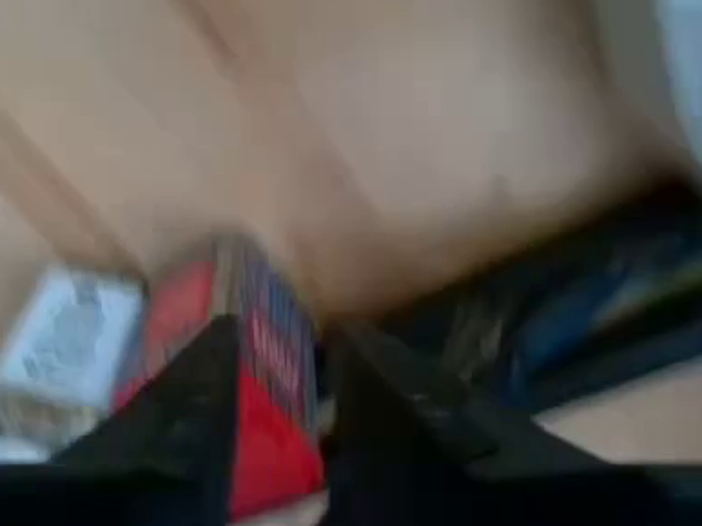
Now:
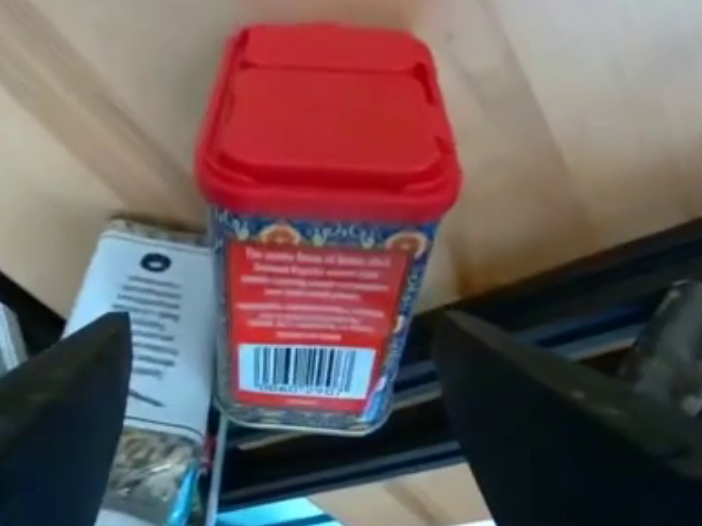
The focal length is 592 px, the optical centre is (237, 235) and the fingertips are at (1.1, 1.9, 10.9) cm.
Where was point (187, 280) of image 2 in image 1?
[105, 310]
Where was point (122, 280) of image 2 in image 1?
[52, 313]
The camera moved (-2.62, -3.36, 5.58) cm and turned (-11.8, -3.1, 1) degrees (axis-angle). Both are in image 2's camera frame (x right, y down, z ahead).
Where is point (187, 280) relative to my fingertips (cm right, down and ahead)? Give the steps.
In image 1: (105, 310)
Lens distortion: small
Corrected for the turn = (105, 310) rotated by (11.8, 3.1, -1) degrees = (139, 189)
Disparity in y = 189 - 280 = -91 px
Pixels from centre = 189 - 235 = -46 px
Depth = (focal length * move down - pixels from centre * move ahead) / disparity = (592 * (-3.36) - (-46) * 5.58) / (-91) = (-1989.12 - (-256.68)) / (-91) = -1732.44 / (-91) = 19.0 cm
Right of the camera = (x - centre x) * depth / focal length = (187 - 237) * 19.0 / 592 = -1.6 cm
Down from the camera = (y - centre y) * depth / focal length = (280 - 235) * 19.0 / 592 = 1.4 cm
Offset = (right, down, depth) - fingertips = (-1.6, 1.4, 19.0) - (1.1, 1.9, 10.9) = (-2.7, -0.5, 8.1) cm
Is that point where the fingertips would close? no
